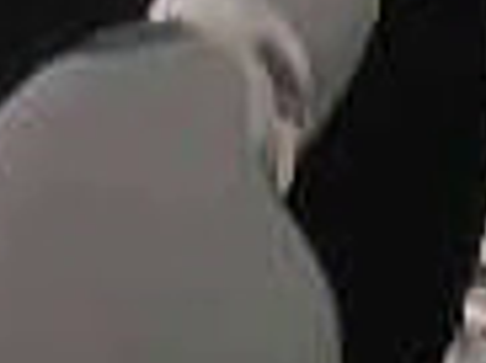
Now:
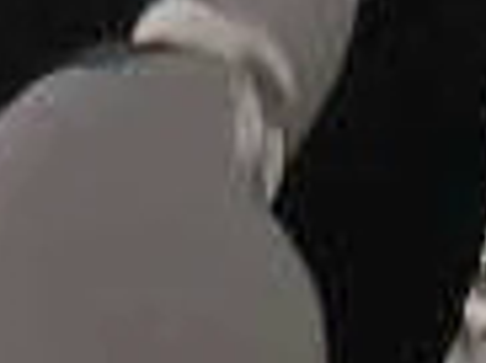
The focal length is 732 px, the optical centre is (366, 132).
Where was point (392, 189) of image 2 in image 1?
[377, 88]
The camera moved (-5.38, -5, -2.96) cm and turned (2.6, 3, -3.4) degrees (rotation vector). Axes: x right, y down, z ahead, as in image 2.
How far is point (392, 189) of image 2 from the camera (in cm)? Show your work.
Match in image 1: (377, 88)
Lens distortion: too large to triangulate
Depth ≈ 75.8 cm
